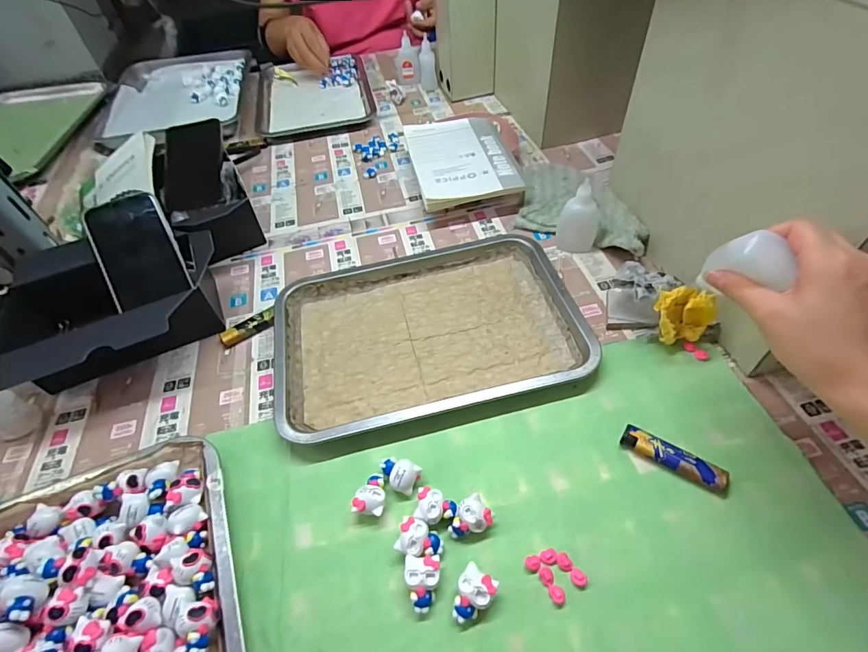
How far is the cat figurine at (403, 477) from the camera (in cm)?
36.6
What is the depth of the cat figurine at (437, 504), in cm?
34.7
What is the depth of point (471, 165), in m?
0.61
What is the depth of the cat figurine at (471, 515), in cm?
33.7
